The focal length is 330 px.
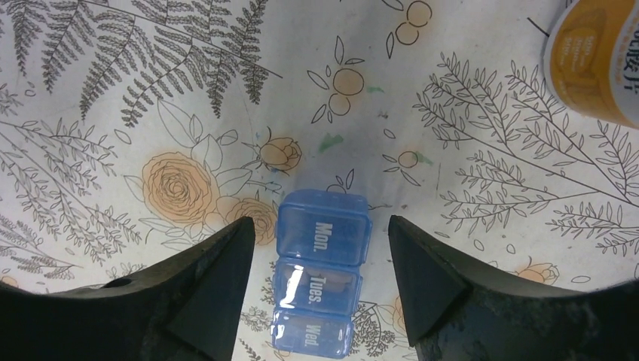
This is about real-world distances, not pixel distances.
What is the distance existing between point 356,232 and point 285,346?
0.076 meters

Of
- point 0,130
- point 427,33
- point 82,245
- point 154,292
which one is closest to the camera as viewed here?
point 154,292

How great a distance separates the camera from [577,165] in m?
0.140

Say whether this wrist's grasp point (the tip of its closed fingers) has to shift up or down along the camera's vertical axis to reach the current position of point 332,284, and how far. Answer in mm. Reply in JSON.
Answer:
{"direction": "down", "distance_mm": 27}

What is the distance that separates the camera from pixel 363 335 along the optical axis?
188 mm

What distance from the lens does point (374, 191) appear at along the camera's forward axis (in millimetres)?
154

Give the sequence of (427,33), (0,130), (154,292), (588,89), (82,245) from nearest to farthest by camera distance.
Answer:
(154,292) → (588,89) → (427,33) → (0,130) → (82,245)

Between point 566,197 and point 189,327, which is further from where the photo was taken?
point 566,197

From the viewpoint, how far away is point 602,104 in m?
0.101

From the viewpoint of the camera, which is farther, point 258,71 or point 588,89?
point 258,71

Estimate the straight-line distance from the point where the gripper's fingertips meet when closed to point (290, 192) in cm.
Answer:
2.0

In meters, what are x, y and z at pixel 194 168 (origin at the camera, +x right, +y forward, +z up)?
(-0.063, 0.158, 0.007)

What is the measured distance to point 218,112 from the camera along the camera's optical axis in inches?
5.77

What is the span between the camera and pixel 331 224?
135 mm

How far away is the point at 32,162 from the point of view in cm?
16.6

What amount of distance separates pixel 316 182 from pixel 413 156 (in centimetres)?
4.6

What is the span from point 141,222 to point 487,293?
0.170 meters

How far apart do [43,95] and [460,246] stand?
0.212m

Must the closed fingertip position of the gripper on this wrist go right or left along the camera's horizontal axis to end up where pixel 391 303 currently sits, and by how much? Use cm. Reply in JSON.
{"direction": "right", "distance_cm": 3.8}

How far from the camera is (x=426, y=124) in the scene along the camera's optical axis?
140mm

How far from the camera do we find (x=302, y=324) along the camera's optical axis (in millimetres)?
158

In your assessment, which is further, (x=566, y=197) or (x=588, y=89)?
(x=566, y=197)

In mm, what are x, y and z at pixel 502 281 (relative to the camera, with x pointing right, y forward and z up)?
(42, 76, -23)

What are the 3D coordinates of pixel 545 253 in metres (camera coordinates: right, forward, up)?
(0.108, 0.157, -0.034)

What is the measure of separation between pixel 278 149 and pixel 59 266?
155mm

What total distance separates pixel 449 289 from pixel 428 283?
16 millimetres

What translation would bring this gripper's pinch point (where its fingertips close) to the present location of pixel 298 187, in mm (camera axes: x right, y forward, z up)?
(-11, 7, 17)
